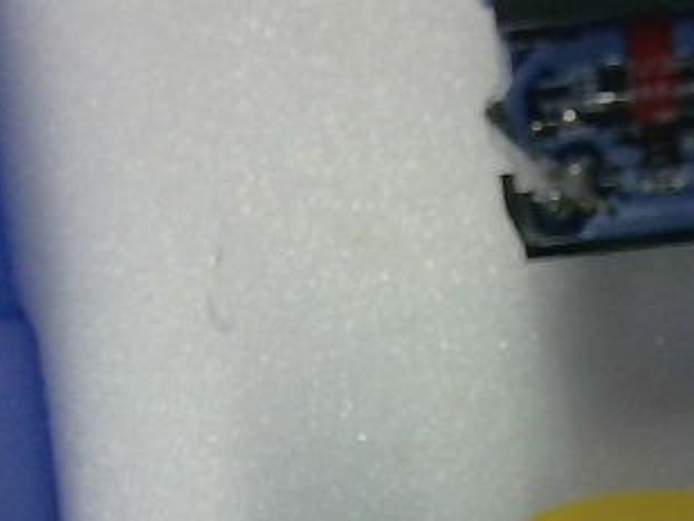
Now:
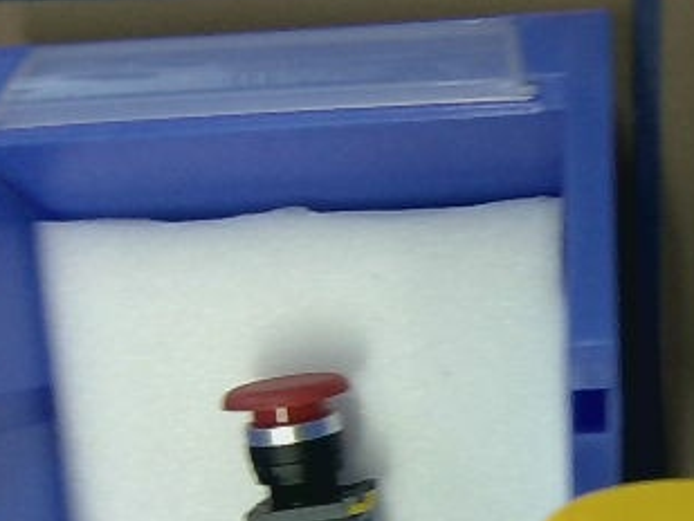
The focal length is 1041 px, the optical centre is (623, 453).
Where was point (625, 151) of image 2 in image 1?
out of view
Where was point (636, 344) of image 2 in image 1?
out of view
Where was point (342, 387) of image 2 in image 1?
out of view
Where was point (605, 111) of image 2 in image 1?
out of view
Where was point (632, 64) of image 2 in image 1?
out of view
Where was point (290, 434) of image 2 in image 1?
out of view
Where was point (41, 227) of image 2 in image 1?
out of view
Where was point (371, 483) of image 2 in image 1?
out of view
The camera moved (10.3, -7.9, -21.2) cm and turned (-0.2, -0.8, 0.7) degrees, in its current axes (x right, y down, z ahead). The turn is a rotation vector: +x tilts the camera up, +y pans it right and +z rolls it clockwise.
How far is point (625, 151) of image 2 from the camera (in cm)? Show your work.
Match in image 1: out of view, so can't triangulate
Depth by eye ≈ 36.1 cm
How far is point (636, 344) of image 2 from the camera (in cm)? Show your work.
Match in image 1: out of view, so can't triangulate
Depth by eye ≈ 37.1 cm
